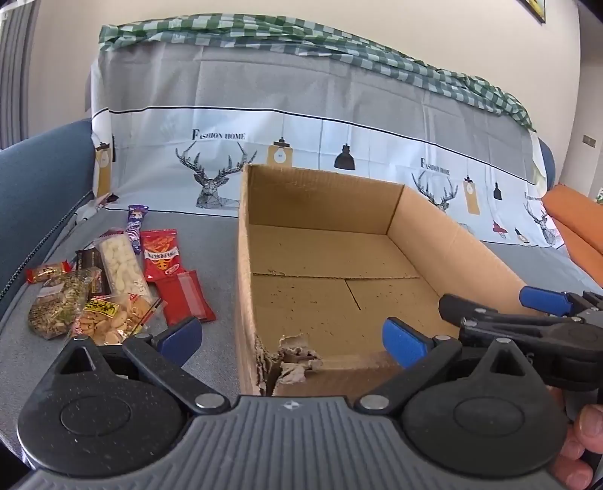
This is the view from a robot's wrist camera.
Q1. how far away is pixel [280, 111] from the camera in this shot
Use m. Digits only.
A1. 0.621

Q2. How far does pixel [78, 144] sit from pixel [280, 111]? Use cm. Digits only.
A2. 46.9

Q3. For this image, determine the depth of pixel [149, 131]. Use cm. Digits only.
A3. 55.1

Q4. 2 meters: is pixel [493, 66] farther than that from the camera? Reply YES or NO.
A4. NO

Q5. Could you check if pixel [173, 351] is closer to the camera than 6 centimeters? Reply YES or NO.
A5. NO

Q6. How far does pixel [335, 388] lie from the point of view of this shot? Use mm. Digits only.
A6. 129

